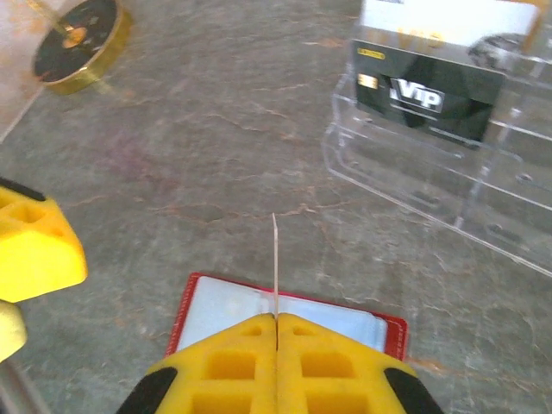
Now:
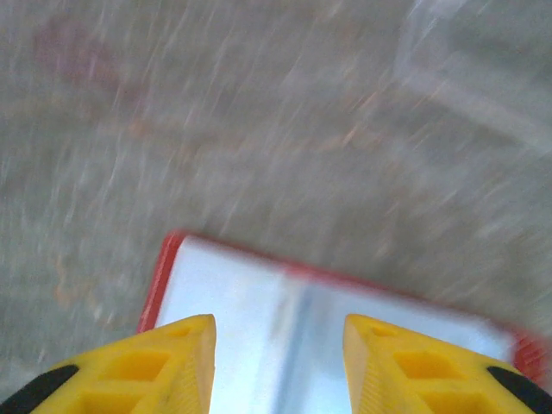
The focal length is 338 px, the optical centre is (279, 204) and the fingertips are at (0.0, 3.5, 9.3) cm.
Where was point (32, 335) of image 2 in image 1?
[98, 350]
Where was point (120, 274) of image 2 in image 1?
[159, 304]
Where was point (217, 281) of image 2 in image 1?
[221, 302]
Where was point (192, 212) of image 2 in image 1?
[206, 261]
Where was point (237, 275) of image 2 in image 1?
[233, 297]
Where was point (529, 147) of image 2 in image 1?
[401, 208]
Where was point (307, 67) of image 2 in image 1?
[276, 168]
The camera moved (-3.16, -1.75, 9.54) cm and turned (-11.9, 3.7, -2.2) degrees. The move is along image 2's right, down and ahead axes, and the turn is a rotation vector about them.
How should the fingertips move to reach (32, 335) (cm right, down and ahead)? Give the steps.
Same point in image 1: (98, 350)
Lens distortion: small
Without the rotation = (98, 350) rotated by (11.9, -3.7, 2.2) degrees = (77, 269)
Parallax in y = 269 - 335 = -66 px
Pixels from centre = 269 - 204 = 65 px
Depth = (focal length × move down - pixels from centre × move ahead) / parallax = (338 × (-1.75) - 65 × 9.54) / (-66) = (-591.5 - 620.1) / (-66) = -1211.6 / (-66) = 18.4 cm
Right of the camera ≈ -13.6 cm
Down from the camera ≈ 7.2 cm
Offset = (right, down, depth) - fingertips = (-13.6, 7.2, 18.4) - (0.0, 3.5, 9.3) = (-13.6, 3.7, 9.1) cm
Between the fingers? no
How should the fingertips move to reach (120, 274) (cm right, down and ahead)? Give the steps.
Same point in image 1: (159, 304)
Lens distortion: small
Without the rotation = (159, 304) rotated by (11.9, -3.7, 2.2) degrees = (136, 228)
Parallax in y = 228 - 274 = -46 px
Pixels from centre = 228 - 204 = 24 px
Depth = (focal length × move down - pixels from centre × move ahead) / parallax = (338 × (-1.75) - 24 × 9.54) / (-46) = (-591.5 - 228.96) / (-46) = -820.46 / (-46) = 17.8 cm
Right of the camera = (x - centre x) × depth / focal length = (120 - 279) × 17.8 / 338 = -8.4 cm
Down from the camera = (y - centre y) × depth / focal length = (274 - 204) × 17.8 / 338 = 3.7 cm
Offset = (right, down, depth) - fingertips = (-8.4, 3.7, 17.8) - (0.0, 3.5, 9.3) = (-8.4, 0.2, 8.5) cm
Between the fingers? no
